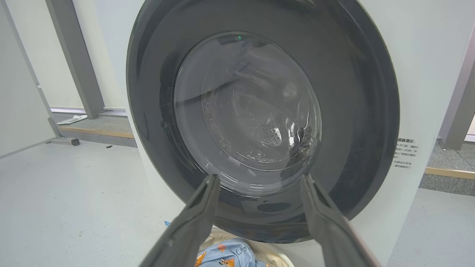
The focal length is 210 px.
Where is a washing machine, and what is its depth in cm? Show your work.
Position in the image: (282, 90)
Edge pixels: (126, 63), (424, 168)
Apparent size = sqrt((424 - 126)^2 + (168 - 63)^2) = 316 px
Real size: about 49.6 cm
Depth = focal length * real size / apparent size = 210 * 49.6 / 316 = 33.0 cm
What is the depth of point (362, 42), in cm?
21.3
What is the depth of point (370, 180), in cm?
26.8
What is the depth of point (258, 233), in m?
0.396
